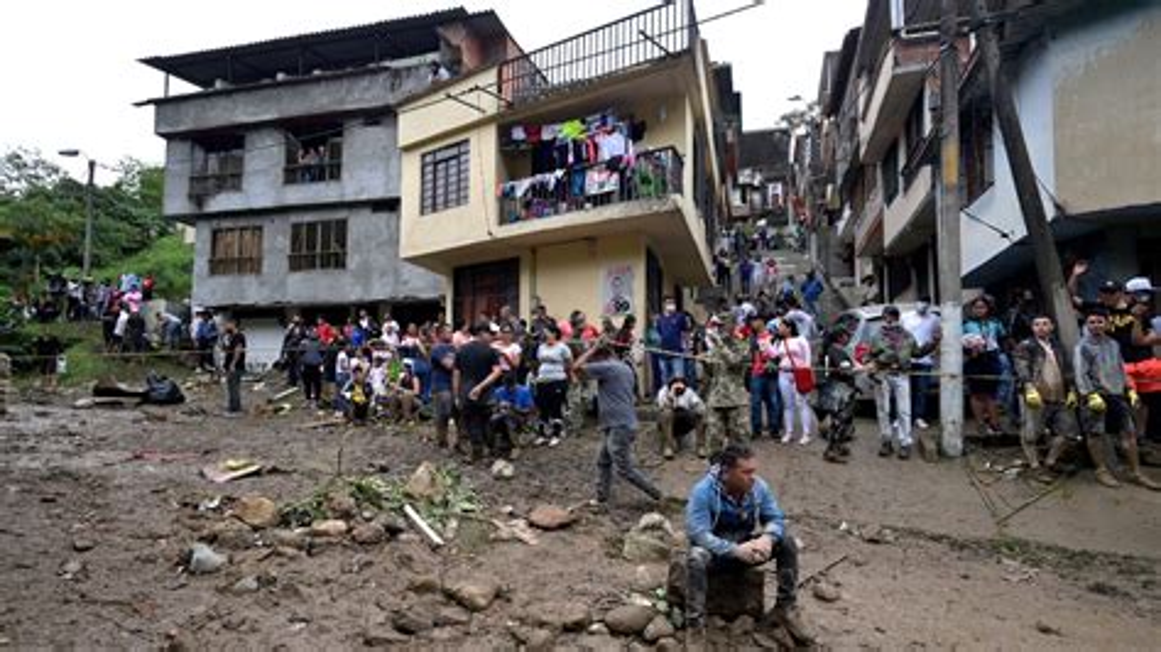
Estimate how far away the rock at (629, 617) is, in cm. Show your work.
Opposite edges: (603, 617), (652, 620)
Physical size: about 34.9 cm
Size in pixels = sqrt((652 - 603)^2 + (620 - 617)^2) = 49 px
Focal length: about 770 px
Depth = focal length * physical size / size in pixels = 770 * 34.9 / 49 = 548.4 cm
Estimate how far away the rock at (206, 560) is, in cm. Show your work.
Opposite edges: (186, 559), (228, 559)
Physical size: about 35.0 cm
Size in pixels = 228 - 186 = 42 px
Depth = focal length * physical size / size in pixels = 770 * 35.0 / 42 = 641.7 cm
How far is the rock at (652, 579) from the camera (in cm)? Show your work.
Opposite edges: (632, 576), (667, 576)
Physical size: about 28.8 cm
Size in pixels = 667 - 632 = 35 px
Depth = focal length * physical size / size in pixels = 770 * 28.8 / 35 = 633.6 cm
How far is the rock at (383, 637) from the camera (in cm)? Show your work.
Opposite edges: (362, 641), (409, 638)
Physical size: about 32.4 cm
Size in pixels = sqrt((409 - 362)^2 + (641 - 638)^2) = 47 px
Depth = focal length * physical size / size in pixels = 770 * 32.4 / 47 = 530.8 cm
